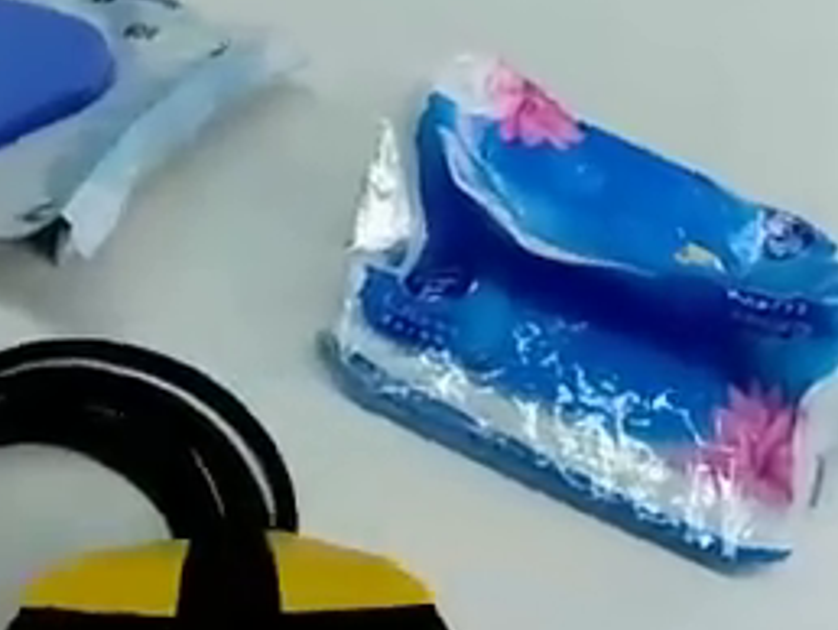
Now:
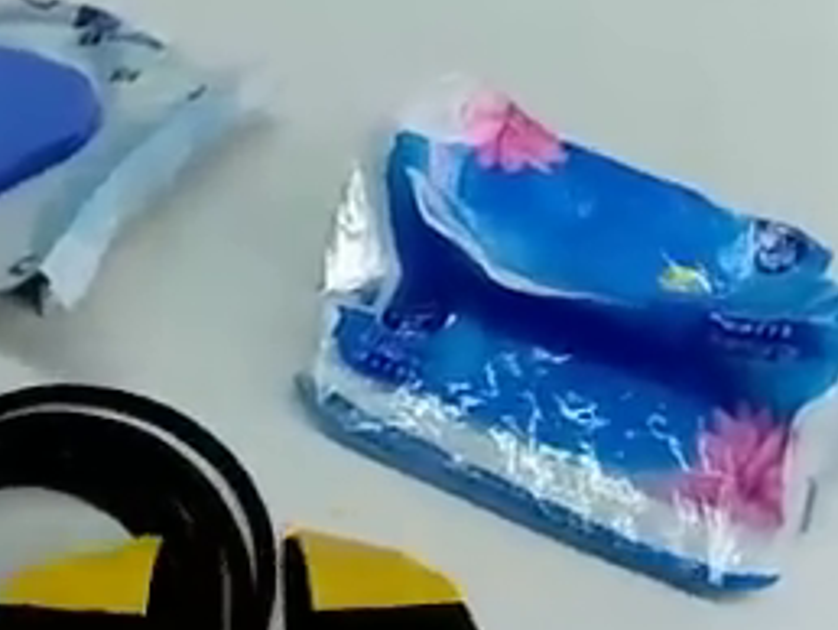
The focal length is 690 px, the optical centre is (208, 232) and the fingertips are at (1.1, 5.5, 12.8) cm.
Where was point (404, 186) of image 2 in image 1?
[435, 147]
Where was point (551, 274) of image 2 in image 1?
[579, 243]
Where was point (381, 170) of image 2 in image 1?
[412, 131]
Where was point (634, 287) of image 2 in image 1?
[656, 260]
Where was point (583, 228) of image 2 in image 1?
[604, 203]
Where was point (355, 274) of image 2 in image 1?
[385, 233]
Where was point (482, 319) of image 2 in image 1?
[506, 287]
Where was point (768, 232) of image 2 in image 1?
[775, 220]
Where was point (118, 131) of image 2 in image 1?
[136, 86]
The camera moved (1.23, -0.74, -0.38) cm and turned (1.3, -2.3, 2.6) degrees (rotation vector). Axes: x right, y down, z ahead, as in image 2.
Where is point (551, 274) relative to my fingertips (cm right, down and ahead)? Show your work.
Same point in image 1: (579, 243)
Lens distortion: too large to triangulate
Estimated depth ≈ 14.2 cm
Right of the camera ≈ 7.8 cm
Down from the camera ≈ 1.0 cm
From the fingertips = (right, down, depth) - fingertips = (7.8, 1.0, 14.2) - (1.1, 5.5, 12.8) = (6.7, -4.5, 1.4) cm
Between the fingers? no
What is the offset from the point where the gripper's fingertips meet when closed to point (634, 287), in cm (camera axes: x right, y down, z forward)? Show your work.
Same point in image 1: (656, 260)
Lens distortion: too large to triangulate
Estimated depth ≈ 13.8 cm
Right of the camera ≈ 9.9 cm
Down from the camera ≈ 1.3 cm
From the fingertips = (right, down, depth) - fingertips = (9.9, 1.3, 13.8) - (1.1, 5.5, 12.8) = (8.8, -4.2, 1.0) cm
Between the fingers? no
